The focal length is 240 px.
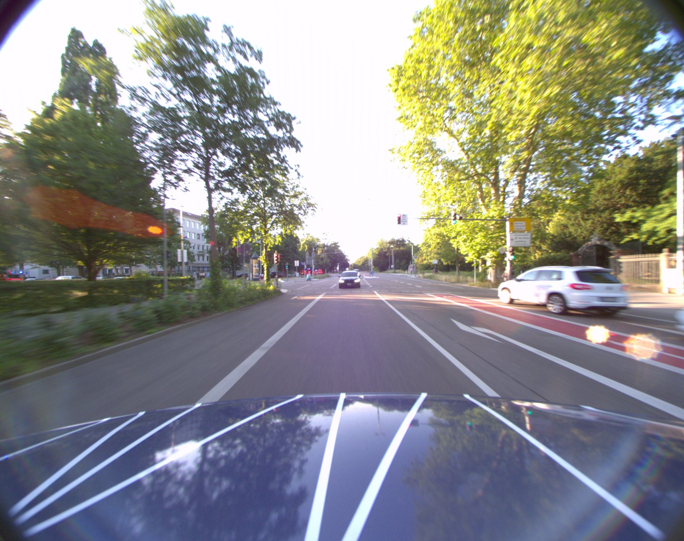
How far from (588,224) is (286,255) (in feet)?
180

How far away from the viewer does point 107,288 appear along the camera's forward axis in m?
11.2

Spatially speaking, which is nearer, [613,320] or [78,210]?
[613,320]

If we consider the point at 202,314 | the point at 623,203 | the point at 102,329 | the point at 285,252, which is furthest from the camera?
the point at 285,252

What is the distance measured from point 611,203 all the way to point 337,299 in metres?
37.8

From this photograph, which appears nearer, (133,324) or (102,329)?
(102,329)

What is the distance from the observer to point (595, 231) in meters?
28.4

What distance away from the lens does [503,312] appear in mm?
9157

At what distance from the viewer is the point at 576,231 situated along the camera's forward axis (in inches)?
1176

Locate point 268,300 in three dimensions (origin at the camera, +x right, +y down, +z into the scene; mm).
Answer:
(-4503, 1634, 14406)

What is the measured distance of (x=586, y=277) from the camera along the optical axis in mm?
7619

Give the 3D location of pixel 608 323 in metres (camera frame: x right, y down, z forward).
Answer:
(8.12, 1.55, 7.36)

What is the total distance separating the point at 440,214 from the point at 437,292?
53.6ft

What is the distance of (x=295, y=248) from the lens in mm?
63579

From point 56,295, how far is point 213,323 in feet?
21.5

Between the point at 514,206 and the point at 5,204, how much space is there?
95.0 ft

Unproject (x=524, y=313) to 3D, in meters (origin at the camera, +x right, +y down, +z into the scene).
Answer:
(6.83, 1.51, 9.04)

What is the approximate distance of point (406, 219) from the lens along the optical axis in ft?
61.3

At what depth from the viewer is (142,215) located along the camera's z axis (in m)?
13.6

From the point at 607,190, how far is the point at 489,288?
941 inches

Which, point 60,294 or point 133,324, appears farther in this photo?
point 60,294

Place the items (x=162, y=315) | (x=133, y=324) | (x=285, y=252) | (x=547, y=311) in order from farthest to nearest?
(x=285, y=252) > (x=547, y=311) > (x=133, y=324) > (x=162, y=315)

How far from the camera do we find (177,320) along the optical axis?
735 centimetres
